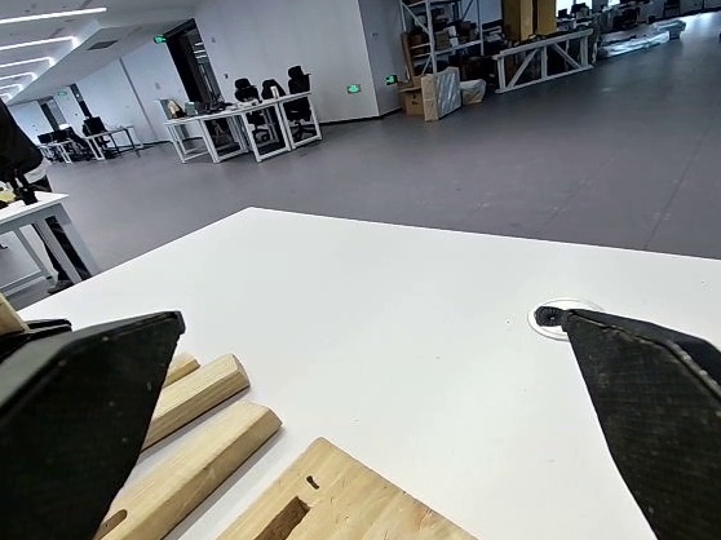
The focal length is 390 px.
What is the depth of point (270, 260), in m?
0.560
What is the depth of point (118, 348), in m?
0.072
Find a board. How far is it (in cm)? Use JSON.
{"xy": [147, 510], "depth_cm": 22.4}
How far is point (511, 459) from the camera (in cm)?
22.3
